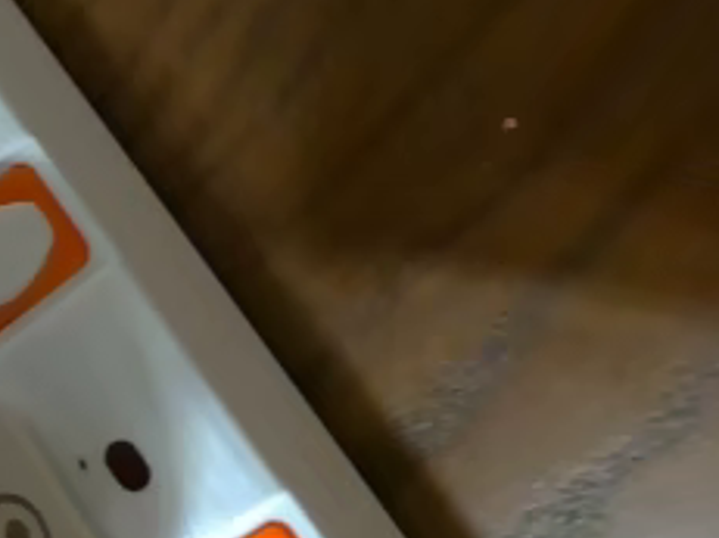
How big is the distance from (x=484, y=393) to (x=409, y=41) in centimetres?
4.4

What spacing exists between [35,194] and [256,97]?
32 mm

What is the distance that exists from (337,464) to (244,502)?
1.7cm

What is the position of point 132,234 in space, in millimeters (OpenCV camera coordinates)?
(-29, -4, 128)

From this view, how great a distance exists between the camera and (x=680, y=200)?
12.1 centimetres

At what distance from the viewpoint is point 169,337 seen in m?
0.122

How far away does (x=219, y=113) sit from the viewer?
0.448ft

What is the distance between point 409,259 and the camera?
0.434ft

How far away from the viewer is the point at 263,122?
13.5cm

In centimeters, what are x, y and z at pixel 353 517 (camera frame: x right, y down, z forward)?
(-0.1, 3.2, 13.0)

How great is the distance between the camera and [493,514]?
136 mm

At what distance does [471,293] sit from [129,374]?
43 mm

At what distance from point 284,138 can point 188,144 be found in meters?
0.014

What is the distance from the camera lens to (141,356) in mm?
122

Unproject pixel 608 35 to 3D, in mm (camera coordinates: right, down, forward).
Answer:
(26, -25, 120)

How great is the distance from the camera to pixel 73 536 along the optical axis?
0.111 m

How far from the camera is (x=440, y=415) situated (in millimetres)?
135

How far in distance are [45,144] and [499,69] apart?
5.5cm
